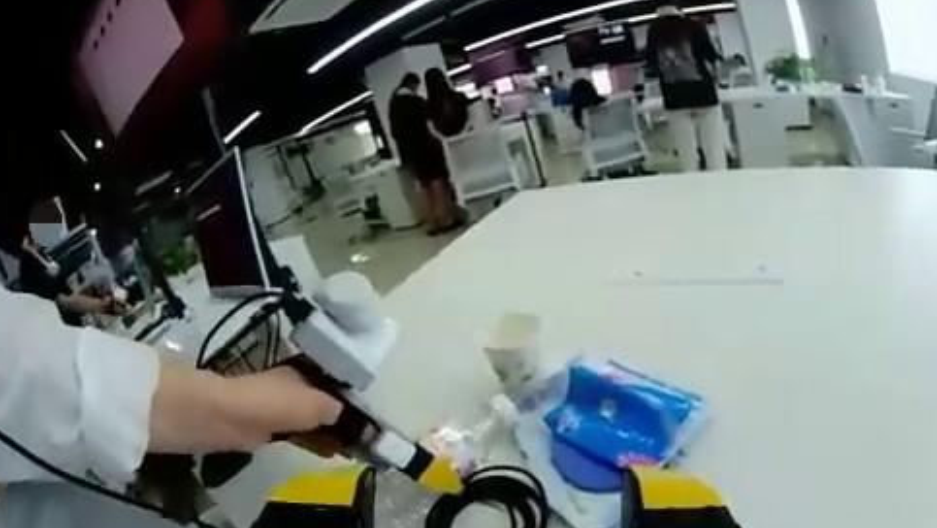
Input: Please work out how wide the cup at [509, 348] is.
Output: 5 cm
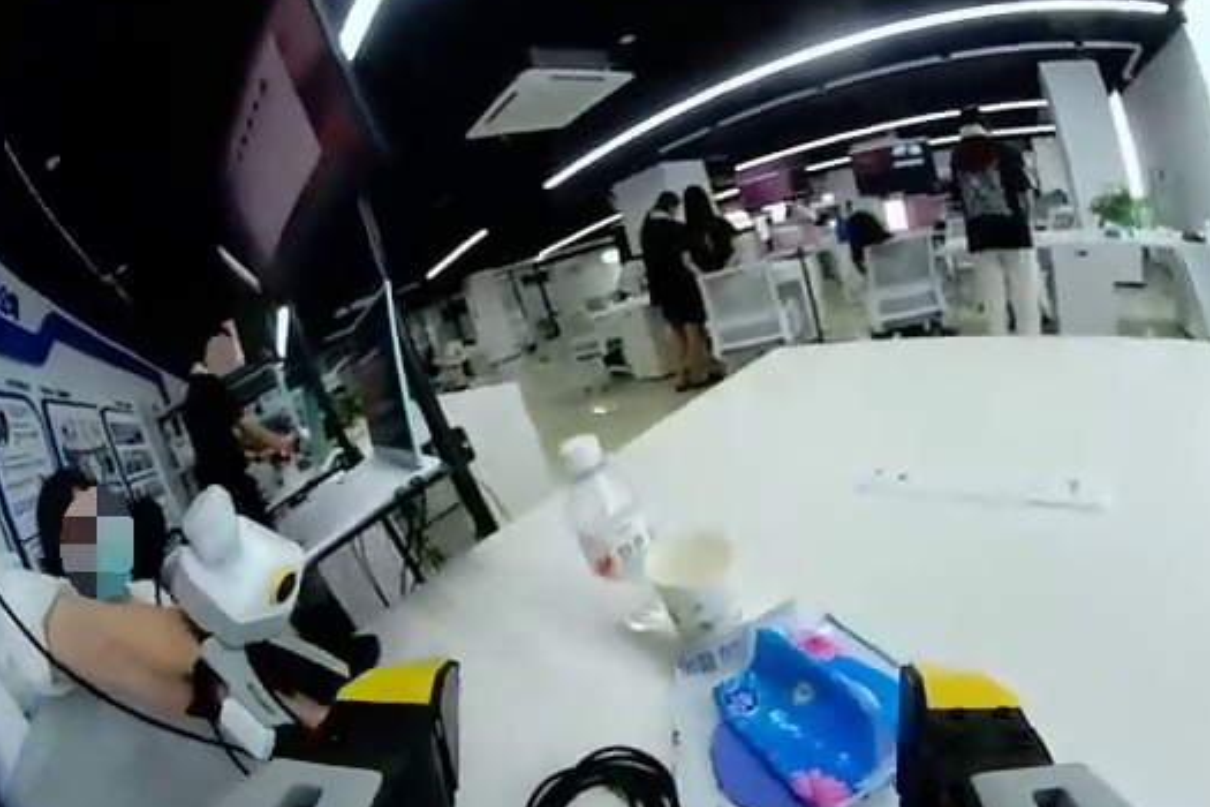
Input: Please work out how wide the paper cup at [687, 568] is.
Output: 5 cm
